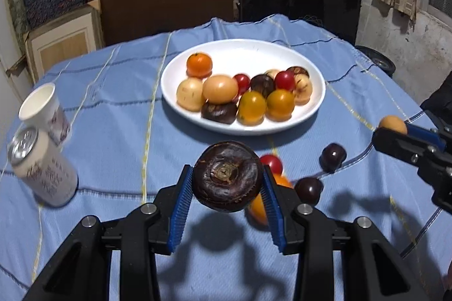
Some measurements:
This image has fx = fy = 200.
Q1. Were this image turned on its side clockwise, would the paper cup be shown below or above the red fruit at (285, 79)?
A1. above

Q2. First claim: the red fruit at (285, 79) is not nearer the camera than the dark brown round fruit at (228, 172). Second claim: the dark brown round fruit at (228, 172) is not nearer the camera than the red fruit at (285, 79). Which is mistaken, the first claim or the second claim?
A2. the second claim

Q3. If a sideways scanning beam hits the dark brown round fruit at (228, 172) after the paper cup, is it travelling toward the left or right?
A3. right

